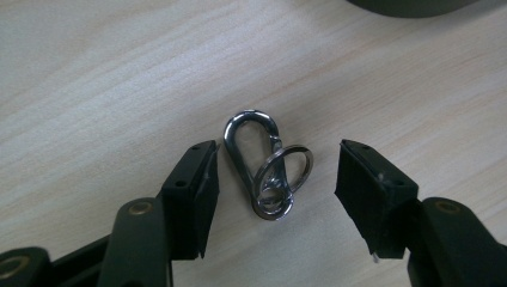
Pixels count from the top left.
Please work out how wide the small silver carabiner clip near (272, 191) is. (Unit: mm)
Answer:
I'd put it at 31 mm.
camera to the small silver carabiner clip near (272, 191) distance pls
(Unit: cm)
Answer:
Depth: 11.6 cm.
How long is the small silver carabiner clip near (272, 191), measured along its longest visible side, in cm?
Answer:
I'd guess 4.6 cm.
